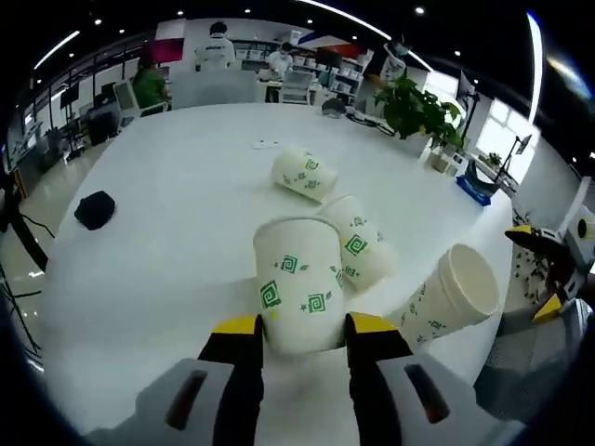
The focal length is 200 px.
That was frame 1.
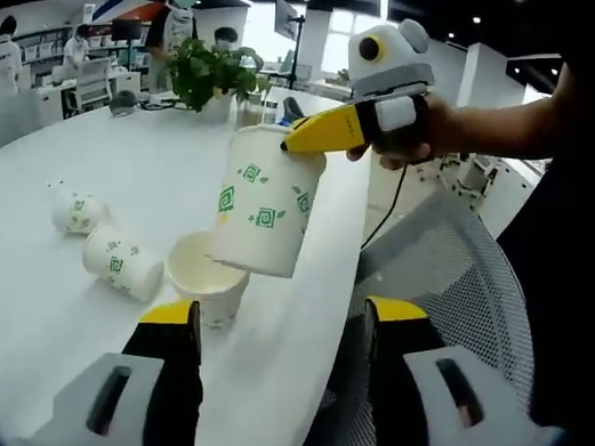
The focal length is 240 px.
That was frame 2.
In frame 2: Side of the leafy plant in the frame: left.
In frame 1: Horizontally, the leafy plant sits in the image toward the right.
